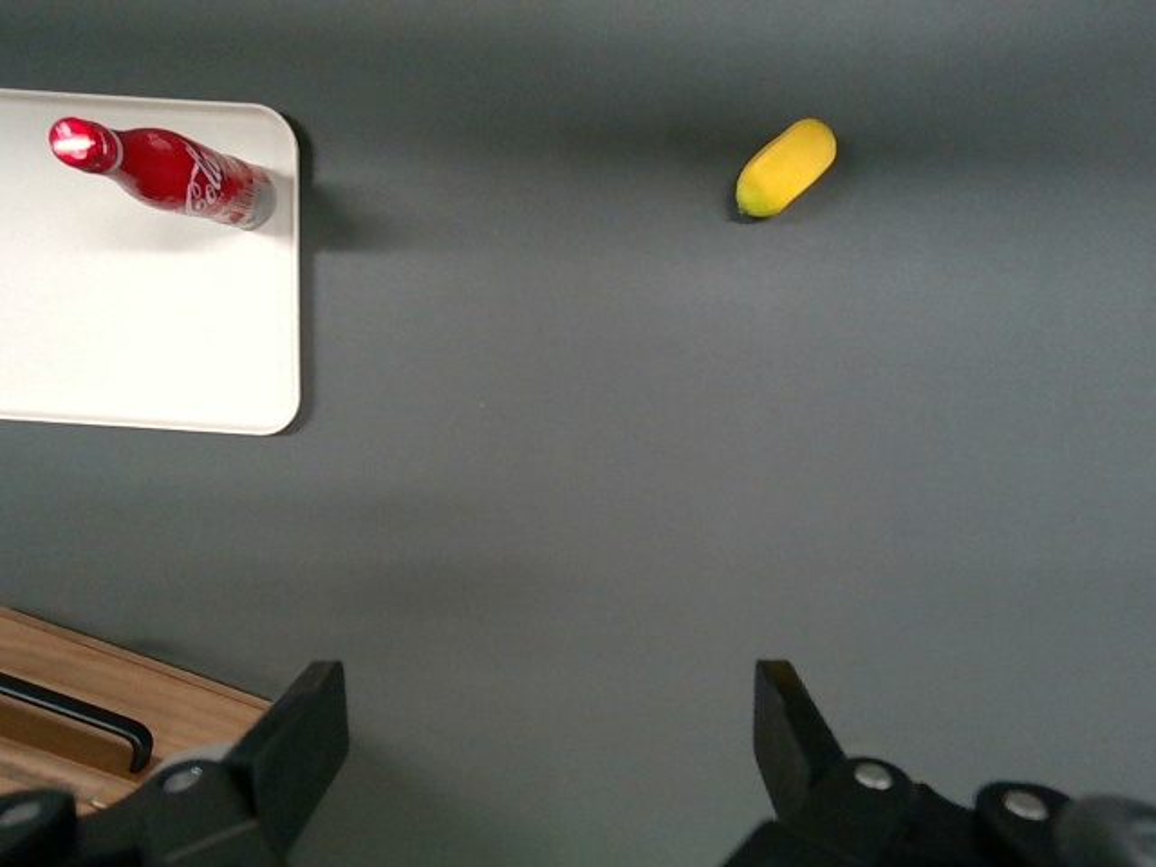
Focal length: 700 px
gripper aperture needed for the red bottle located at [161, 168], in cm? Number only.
4.8
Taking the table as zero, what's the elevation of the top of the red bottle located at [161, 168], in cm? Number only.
17.9
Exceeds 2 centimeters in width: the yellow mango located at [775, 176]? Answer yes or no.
yes
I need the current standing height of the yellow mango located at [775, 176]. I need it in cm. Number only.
4.8
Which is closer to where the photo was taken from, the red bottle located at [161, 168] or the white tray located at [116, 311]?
red bottle
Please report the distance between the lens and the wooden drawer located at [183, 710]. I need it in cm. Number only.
58.9
